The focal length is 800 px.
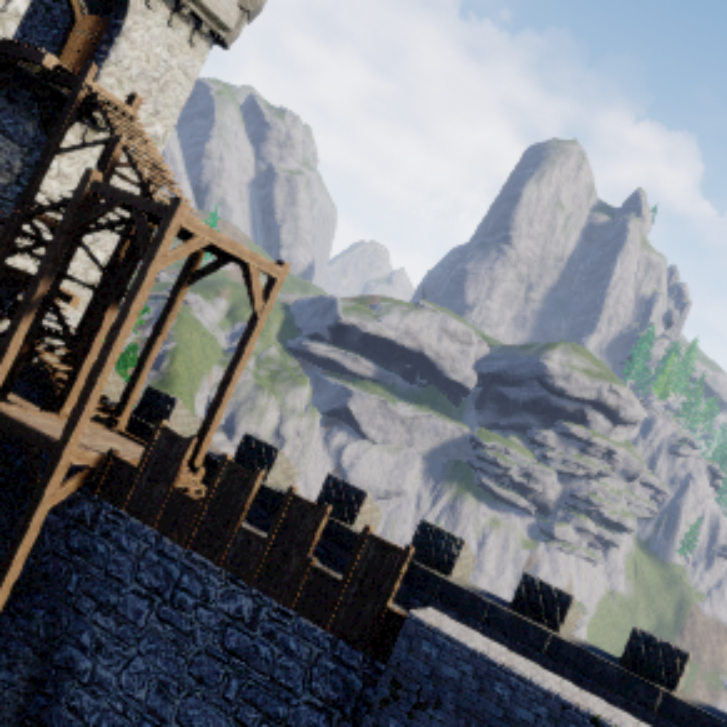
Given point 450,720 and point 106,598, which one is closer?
point 450,720

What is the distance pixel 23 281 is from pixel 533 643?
59.3 ft

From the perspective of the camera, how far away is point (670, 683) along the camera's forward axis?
16.0 meters

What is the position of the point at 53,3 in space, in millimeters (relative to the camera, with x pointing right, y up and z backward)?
(-10915, 13279, -33110)

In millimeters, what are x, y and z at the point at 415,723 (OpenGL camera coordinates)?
(1060, -6515, -14337)

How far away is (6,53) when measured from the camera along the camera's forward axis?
25.1 meters

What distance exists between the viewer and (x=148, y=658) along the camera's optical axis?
18.3m

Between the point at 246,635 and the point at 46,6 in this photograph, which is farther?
the point at 46,6

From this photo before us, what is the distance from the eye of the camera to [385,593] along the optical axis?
15.7 meters

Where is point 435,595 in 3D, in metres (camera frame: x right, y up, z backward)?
(1.87, -5.56, -18.89)

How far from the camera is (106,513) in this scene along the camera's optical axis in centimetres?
1981

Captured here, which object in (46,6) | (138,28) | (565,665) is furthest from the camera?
(46,6)

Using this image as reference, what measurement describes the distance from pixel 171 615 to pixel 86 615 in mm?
2341

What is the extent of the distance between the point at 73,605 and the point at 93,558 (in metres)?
1.13

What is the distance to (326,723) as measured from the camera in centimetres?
1577

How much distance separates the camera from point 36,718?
19401 millimetres

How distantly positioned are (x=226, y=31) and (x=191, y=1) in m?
1.71

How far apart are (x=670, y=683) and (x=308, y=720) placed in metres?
7.55

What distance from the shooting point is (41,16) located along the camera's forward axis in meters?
33.3

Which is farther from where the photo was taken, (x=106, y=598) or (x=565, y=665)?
(x=106, y=598)

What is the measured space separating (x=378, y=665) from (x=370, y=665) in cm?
17

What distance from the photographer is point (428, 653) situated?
47.7ft

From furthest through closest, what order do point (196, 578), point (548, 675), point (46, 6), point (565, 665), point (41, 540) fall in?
1. point (46, 6)
2. point (41, 540)
3. point (196, 578)
4. point (565, 665)
5. point (548, 675)
